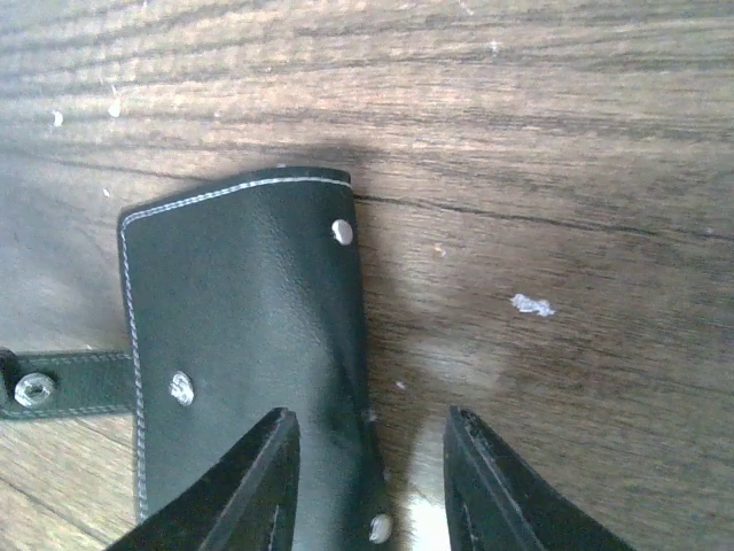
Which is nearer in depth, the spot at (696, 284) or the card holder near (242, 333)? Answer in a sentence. The spot at (696, 284) is the nearer one.
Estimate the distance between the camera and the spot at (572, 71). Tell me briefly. 0.101 m.
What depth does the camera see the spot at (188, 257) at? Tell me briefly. About 0.120 m from the camera.
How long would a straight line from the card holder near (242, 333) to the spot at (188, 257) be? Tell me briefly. About 0.027 m.
